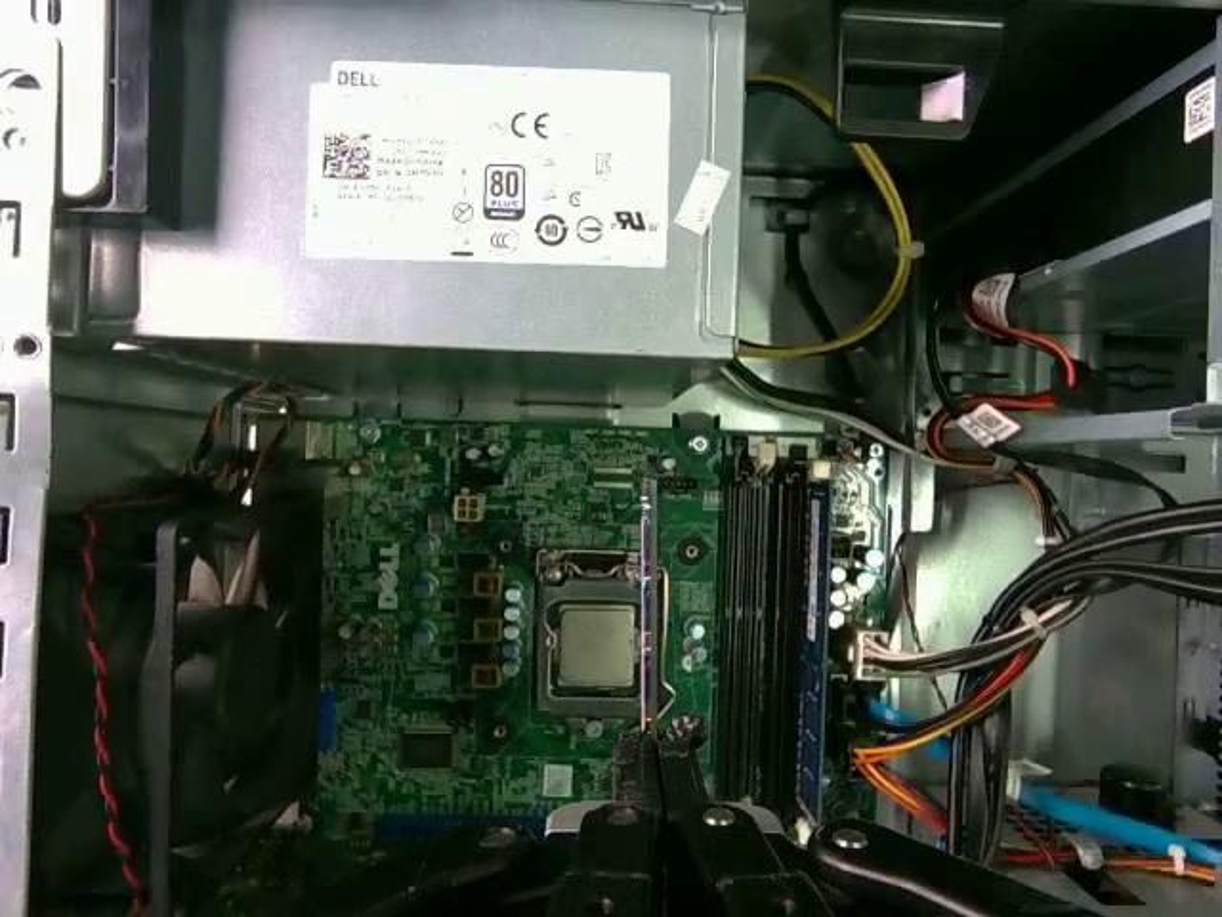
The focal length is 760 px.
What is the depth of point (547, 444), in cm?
30.5
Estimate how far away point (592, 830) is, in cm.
10.3
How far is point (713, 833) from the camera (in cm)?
10.4
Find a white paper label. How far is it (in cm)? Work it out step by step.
Pixel: (440, 161)
Opposite edges: (310, 158), (667, 170)
Span in pixels = sqrt((667 - 310)**2 + (170 - 158)**2) = 357 px
Physical span ~ 7.7 cm
Depth = focal length * physical span / span in pixels = 760 * 7.7 / 357 = 16.4 cm
